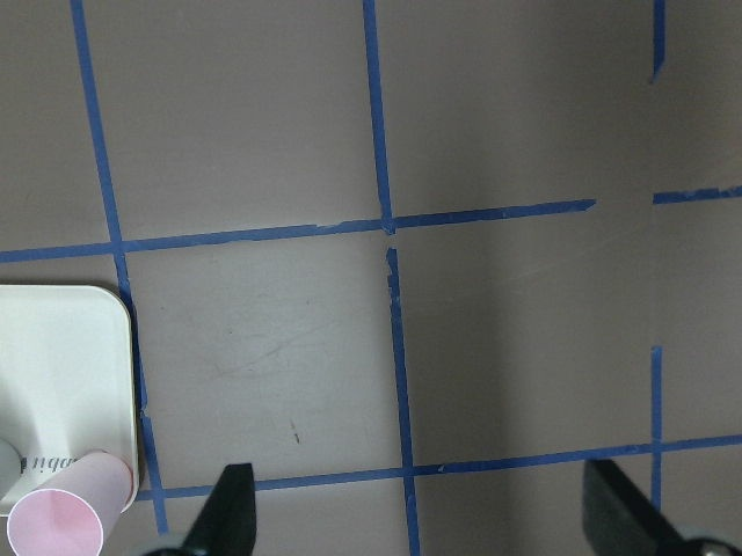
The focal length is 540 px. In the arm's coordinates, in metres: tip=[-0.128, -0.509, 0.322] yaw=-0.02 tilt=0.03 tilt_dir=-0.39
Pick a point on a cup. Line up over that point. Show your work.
Cup: pixel (65, 518)
Going straight down, the gripper lands at: (380, 299)
Offset right in the picture ≈ -0.269 m
Offset up in the picture ≈ -0.170 m
Picture right, in the arm's axes = (cos(yaw), sin(yaw)) = (cos(-0.02), sin(-0.02)) = (1.000, -0.020)
Picture up, in the arm's axes = (-sin(yaw), cos(yaw)) = (0.020, 1.000)
Move = offset right × picture right + offset up × picture up = -0.269 × (1.000, -0.020) + (-0.170) × (0.020, 1.000) = (-0.272, -0.165) m
Goal = tip + move = (-0.128, -0.509) + (-0.272, -0.165) = (-0.400, -0.674) m
Length of the move = √((-0.272)² + (-0.165)²) = 0.318 m
Lined up already (within 0.02 m)? 0.318 ≥ 0.02, so no
